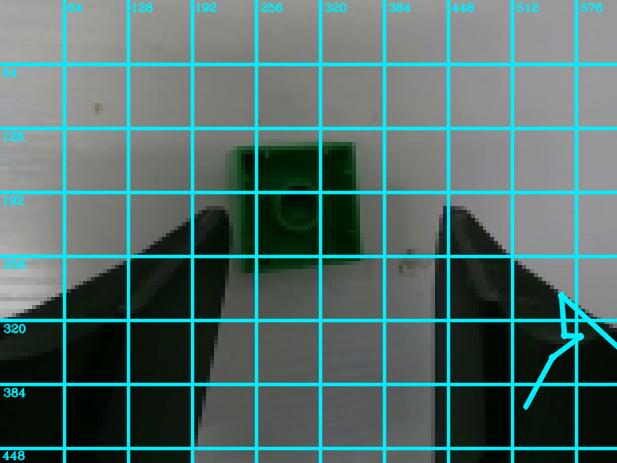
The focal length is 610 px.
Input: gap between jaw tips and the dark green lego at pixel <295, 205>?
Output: My estimate: 19 mm.
